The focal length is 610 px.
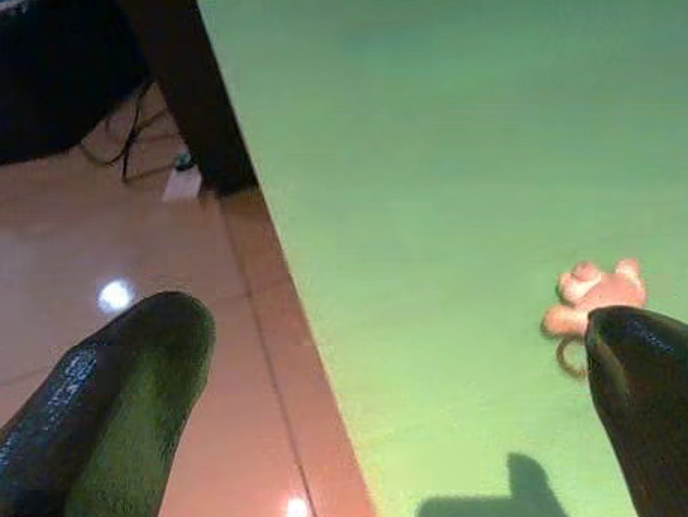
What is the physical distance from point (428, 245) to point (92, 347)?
0.862ft

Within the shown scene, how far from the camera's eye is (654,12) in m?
0.45

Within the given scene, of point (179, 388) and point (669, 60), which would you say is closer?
point (179, 388)

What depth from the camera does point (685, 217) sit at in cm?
31.5

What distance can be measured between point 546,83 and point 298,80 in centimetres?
17.6

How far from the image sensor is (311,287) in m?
0.32

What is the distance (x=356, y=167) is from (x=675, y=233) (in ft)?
0.59

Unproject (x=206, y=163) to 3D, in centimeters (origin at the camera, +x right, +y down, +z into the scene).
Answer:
(-24.3, -16.8, 107.7)

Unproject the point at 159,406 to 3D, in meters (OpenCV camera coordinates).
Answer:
(-0.025, 0.020, 0.080)

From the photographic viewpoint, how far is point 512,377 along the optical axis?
0.27m

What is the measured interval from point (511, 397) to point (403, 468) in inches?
2.22

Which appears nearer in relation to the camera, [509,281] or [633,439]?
[633,439]

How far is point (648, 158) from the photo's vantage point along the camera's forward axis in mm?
348

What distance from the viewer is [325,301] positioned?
1.020 feet

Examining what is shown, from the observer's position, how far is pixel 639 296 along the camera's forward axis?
0.860 ft

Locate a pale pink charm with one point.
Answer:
(592, 296)

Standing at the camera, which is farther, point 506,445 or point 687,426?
point 506,445

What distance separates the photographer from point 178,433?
0.290ft
